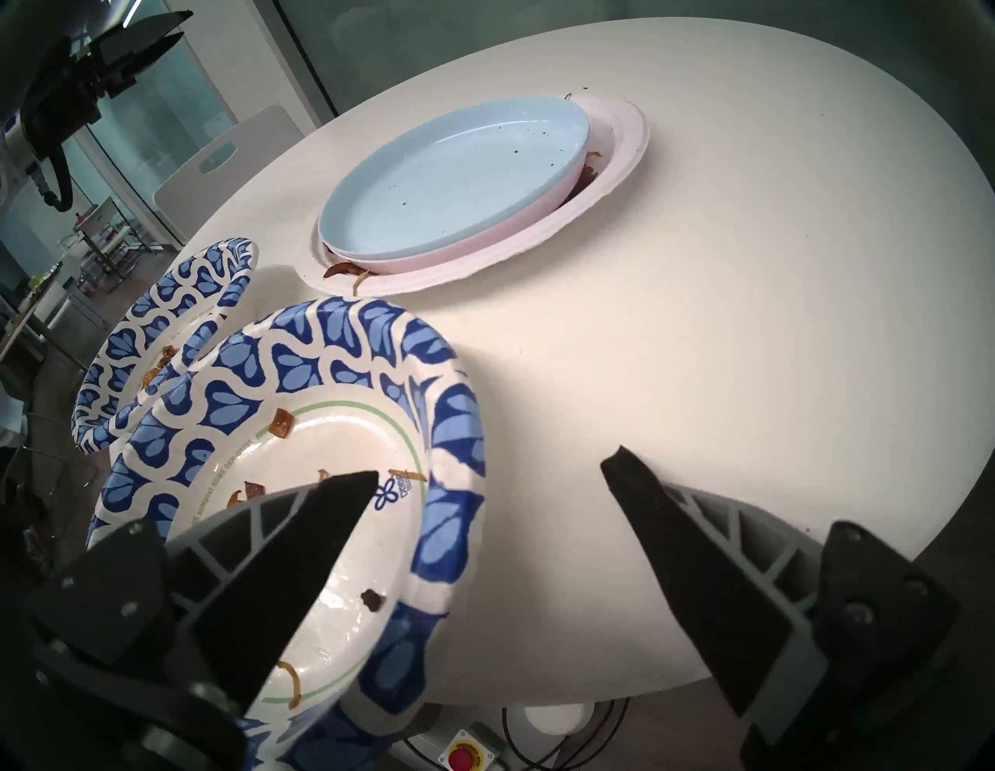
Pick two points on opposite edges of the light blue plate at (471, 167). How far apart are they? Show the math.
Actual span: about 18.3 cm
Edges: (320, 236), (586, 116)
Span in the image = sqrt((586 - 320)^2 + (236 - 116)^2) = 292 px
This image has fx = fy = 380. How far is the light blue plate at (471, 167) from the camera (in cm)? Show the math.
Distance from the camera = focal length * actual span / span in the image = 380 * 18.3 / 292 = 23.8 cm
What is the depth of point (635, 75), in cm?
33.5
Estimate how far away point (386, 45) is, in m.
0.867
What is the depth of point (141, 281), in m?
3.235
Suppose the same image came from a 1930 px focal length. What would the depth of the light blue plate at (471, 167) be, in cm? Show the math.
Distance from the camera = focal length * actual span / span in the image = 1930 * 18.3 / 292 = 121.0 cm
